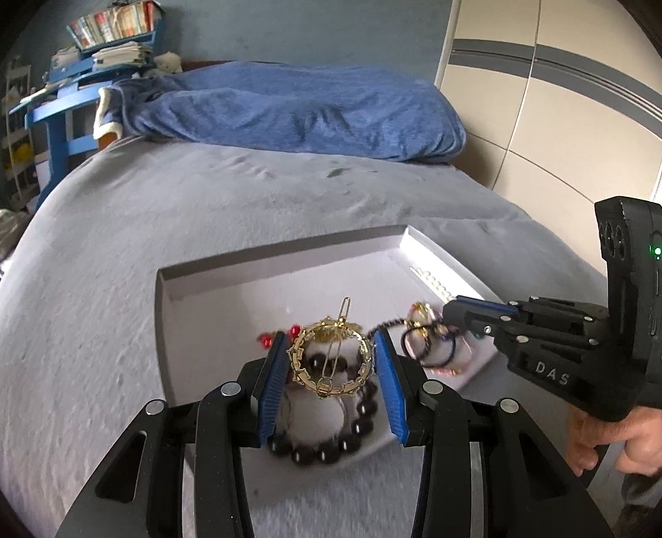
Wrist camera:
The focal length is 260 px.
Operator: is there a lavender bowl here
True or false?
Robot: False.
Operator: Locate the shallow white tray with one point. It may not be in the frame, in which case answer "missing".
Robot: column 290, row 265
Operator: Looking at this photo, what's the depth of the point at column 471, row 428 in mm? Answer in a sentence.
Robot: The image puts the point at column 471, row 428 at a depth of 60 mm.
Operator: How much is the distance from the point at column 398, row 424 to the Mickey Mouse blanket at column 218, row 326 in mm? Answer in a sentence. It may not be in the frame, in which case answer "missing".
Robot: missing
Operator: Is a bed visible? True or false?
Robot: True.
